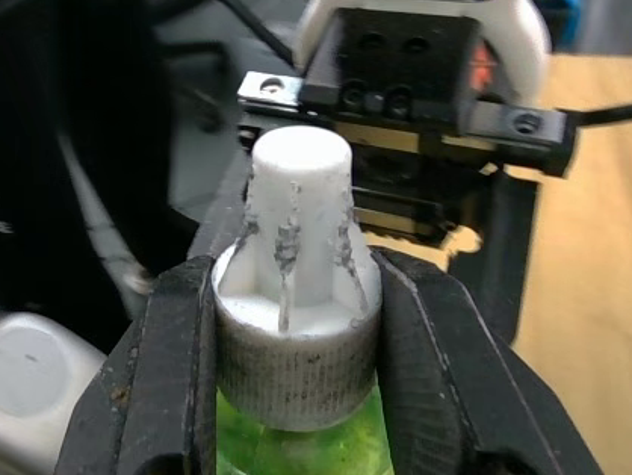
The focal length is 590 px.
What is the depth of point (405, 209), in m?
0.149
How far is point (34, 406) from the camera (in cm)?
35.1
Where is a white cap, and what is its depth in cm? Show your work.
Position in the image: (297, 283)
Edge pixels: (297, 127), (297, 430)
Apparent size = 430 - 127 = 303 px
True size: about 4.5 cm
Distance = focal length * true size / apparent size = 590 * 4.5 / 303 = 8.8 cm
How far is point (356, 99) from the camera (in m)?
0.138
